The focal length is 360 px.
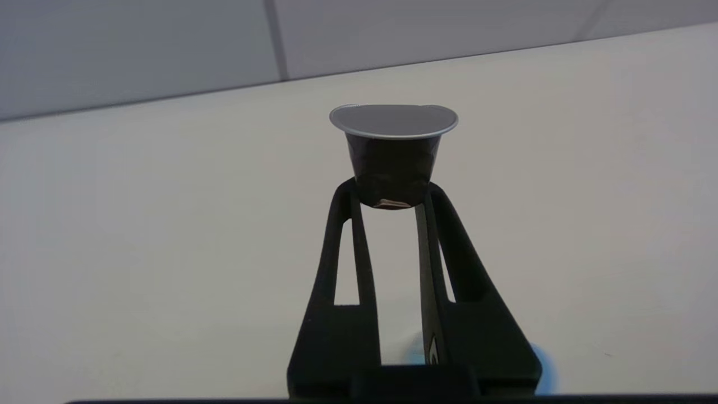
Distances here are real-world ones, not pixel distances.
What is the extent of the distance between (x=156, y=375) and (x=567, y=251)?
1.378 ft

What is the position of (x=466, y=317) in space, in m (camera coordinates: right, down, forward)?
(0.018, 0.019, 0.062)

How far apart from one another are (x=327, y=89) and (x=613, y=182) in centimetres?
35.7

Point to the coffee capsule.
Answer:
[393,154]

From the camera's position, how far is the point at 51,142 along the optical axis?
0.40m

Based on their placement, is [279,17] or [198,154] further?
[198,154]

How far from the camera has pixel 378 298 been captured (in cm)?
35.5

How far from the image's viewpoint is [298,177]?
1.316ft

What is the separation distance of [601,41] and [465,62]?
20.6 cm

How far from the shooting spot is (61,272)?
350 millimetres

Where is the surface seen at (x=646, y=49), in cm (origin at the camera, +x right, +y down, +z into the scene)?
(39.7, -22.2, 50.4)

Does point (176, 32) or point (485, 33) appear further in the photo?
point (485, 33)

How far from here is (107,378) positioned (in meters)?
0.32

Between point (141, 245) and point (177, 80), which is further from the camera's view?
point (177, 80)

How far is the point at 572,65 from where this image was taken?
0.49m

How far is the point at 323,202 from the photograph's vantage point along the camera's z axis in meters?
0.39

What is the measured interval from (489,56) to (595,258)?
28.7cm

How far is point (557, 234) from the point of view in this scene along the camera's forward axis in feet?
1.28
